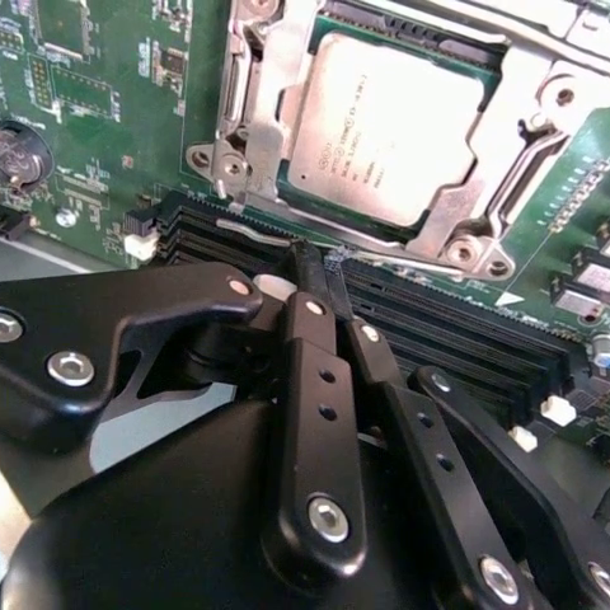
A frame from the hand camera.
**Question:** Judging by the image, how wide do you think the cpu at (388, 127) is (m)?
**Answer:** 0.043 m

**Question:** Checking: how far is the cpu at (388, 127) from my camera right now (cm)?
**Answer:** 12.1 cm

